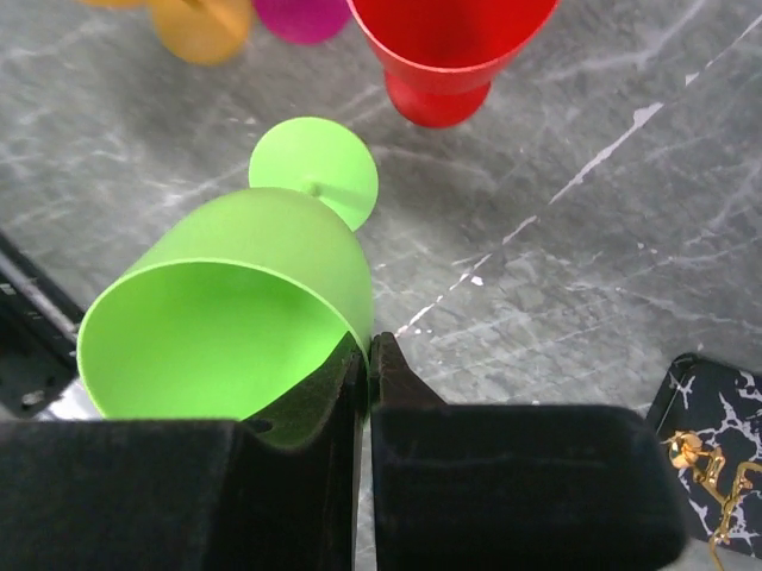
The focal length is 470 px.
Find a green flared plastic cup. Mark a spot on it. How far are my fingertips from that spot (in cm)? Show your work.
Where the fingertips would meet: pixel (380, 335), depth ≈ 14.9 cm
Green flared plastic cup: pixel (247, 294), depth ≈ 19.0 cm
Forward = object depth - fingertip depth = 19.0 - 14.9 = 4.1 cm
Right of the fingertips ≈ -5.5 cm
Down from the fingertips ≈ -1.2 cm
Distance = √(forward² + right² + down²) = √(4.1² + (-5.5)² + (-1.2)²) = 7.0 cm
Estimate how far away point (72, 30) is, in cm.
33.8
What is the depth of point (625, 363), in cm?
36.1
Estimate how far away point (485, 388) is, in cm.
37.2
